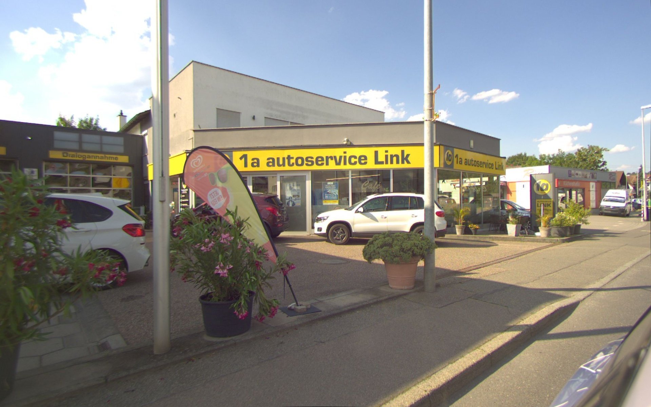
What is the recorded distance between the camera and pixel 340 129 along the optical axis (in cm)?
1299

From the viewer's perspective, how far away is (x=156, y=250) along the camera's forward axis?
9.58m

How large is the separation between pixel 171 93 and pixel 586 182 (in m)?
40.8

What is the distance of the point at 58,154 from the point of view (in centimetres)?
1733

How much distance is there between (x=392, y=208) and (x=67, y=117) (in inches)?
1824

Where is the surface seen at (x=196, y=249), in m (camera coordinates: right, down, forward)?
(-3.61, 1.39, 9.74)

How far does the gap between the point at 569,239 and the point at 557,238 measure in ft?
1.41

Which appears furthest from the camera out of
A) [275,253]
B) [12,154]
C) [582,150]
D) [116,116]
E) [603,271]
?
[582,150]

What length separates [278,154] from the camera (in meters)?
13.1

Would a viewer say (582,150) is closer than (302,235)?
No

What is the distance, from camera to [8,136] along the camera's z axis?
1610 cm

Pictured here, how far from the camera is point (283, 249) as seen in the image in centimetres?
968

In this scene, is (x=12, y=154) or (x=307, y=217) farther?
(x=12, y=154)

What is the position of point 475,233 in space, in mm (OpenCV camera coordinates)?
(5665, 1205, 12339)

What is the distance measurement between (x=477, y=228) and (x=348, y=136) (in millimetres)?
5882

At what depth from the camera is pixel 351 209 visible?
10.7m

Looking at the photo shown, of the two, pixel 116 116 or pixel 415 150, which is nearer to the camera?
pixel 415 150

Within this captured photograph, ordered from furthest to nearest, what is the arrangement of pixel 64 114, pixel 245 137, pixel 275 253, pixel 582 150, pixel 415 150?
pixel 582 150 → pixel 64 114 → pixel 245 137 → pixel 415 150 → pixel 275 253

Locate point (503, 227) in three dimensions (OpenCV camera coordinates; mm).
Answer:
(8440, 1218, 15566)

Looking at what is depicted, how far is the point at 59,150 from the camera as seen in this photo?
17352 millimetres

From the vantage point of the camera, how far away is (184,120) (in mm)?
14550

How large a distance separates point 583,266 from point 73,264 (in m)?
9.78

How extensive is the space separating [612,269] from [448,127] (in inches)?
293
